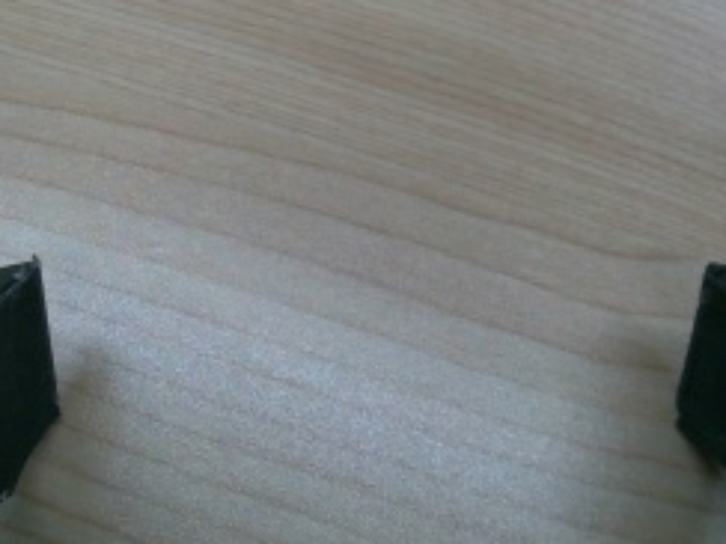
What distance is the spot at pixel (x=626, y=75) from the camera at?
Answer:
About 129 mm
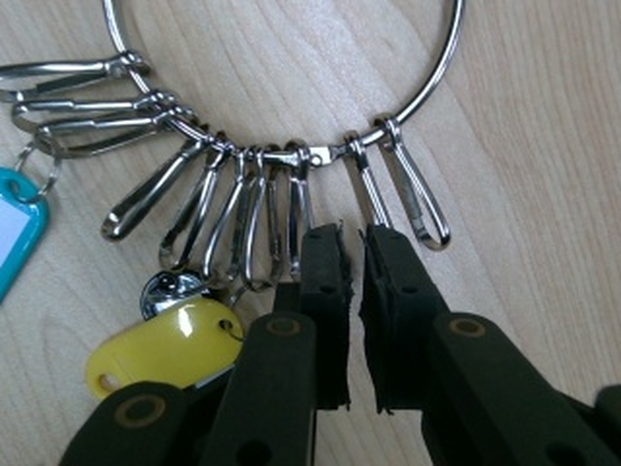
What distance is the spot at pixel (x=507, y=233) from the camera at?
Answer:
About 121 mm
